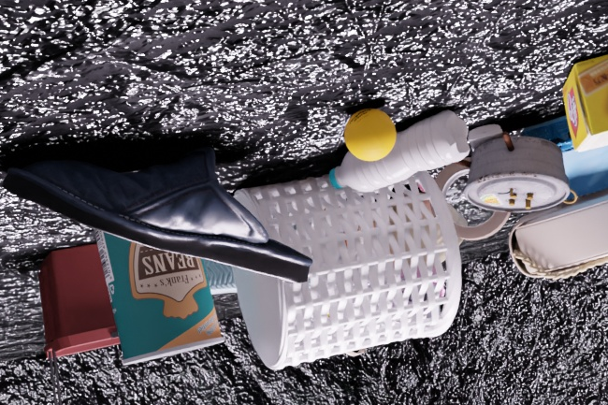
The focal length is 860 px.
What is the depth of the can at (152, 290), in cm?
84.0
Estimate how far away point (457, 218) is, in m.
0.982
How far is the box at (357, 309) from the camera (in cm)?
104.2
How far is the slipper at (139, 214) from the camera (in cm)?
66.0
